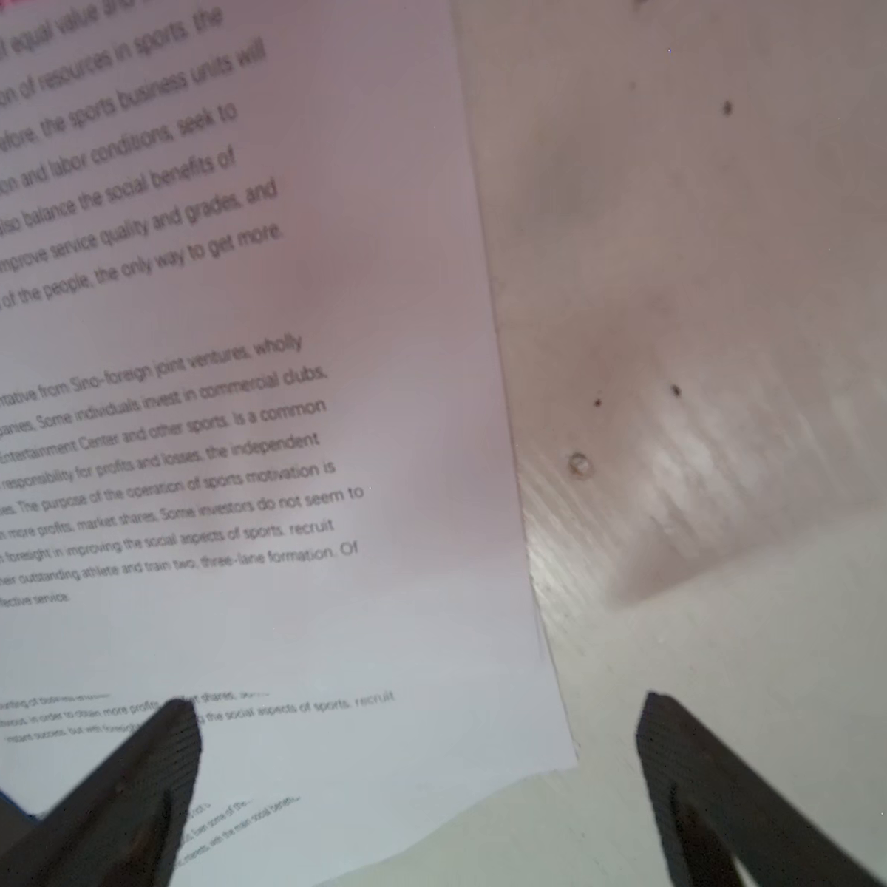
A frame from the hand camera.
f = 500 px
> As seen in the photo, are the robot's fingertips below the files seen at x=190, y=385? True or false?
True.
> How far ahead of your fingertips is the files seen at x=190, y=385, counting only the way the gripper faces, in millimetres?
42 mm.
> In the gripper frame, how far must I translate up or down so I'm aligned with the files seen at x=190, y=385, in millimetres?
49 mm up.
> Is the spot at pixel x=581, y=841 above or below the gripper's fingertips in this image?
Below.
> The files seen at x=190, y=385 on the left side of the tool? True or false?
True.
